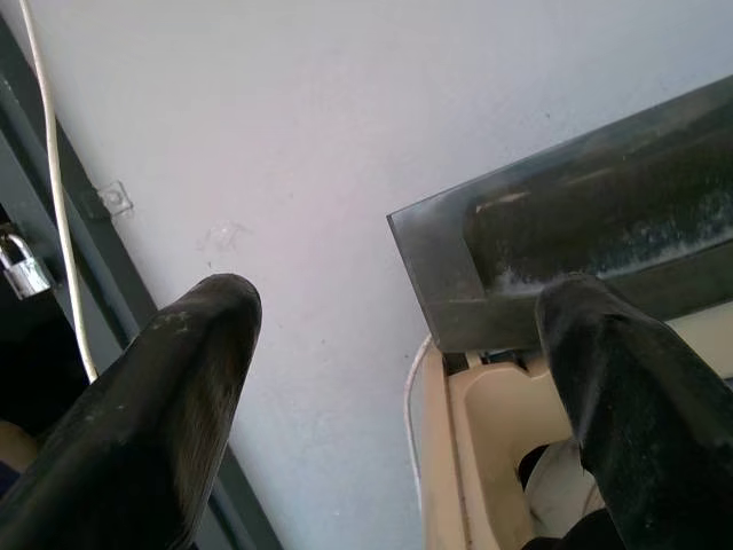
[request] Camera distance of the surface at <656, 505>? No need to be exact.
[reply] About 6 centimetres.
[request] is the surface at <593, 61> nearer to camera compared to the surface at <477, 327>
Yes or no?
[reply] No.
[request] which is nearer, the surface at <546, 444> or the surface at <361, 115>
[reply] The surface at <546, 444>.
[request] What is the distance between the camera and the surface at <9, 40>? No need to be exact.
[reply] About 54 centimetres.
[request] What is the true 3D distance from the surface at <9, 40> to the surface at <593, 61>? No need to be exact.
[reply] About 68 centimetres.
[request] Is the surface at <267, 188> less than 130 centimetres out from the lens? Yes or no?
[reply] Yes.
[request] How far is the surface at <656, 505> away from the surface at <361, 115>? No need to be exact.
[reply] About 54 centimetres.
